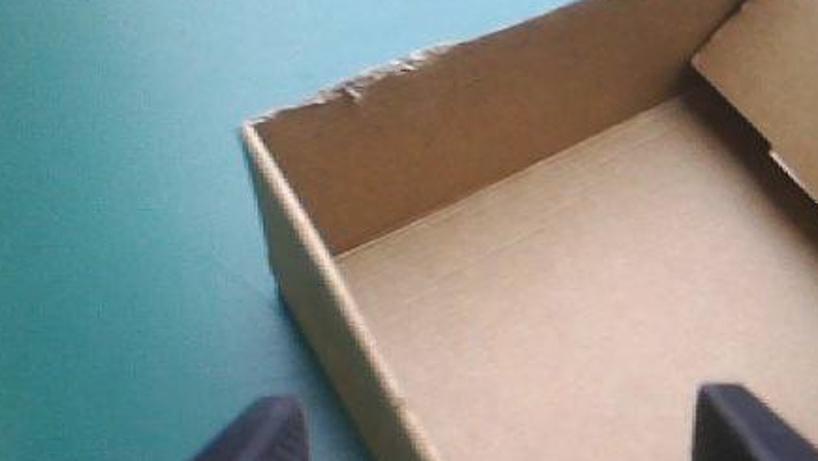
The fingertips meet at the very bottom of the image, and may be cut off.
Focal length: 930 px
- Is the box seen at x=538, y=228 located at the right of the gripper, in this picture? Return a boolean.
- true
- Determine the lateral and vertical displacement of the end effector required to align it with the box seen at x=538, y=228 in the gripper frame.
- 2.1 cm to the right; 7.6 cm down
